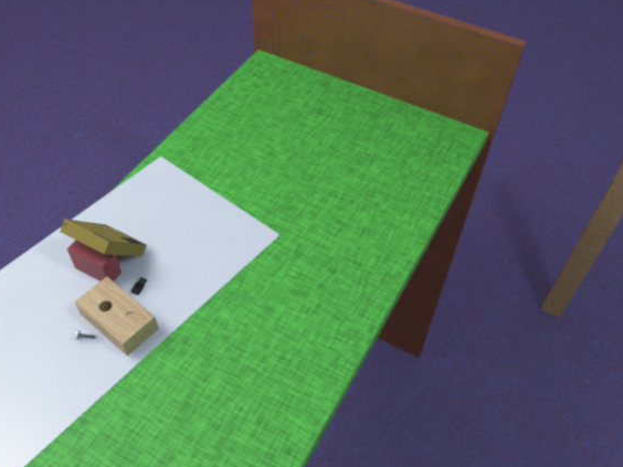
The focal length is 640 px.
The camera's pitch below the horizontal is 51°.
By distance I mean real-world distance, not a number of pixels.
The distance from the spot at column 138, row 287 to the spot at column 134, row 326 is 9 cm.
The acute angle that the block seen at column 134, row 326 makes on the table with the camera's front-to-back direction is 52°.
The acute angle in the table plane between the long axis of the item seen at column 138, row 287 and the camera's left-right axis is 70°.
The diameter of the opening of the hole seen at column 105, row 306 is 2 cm.
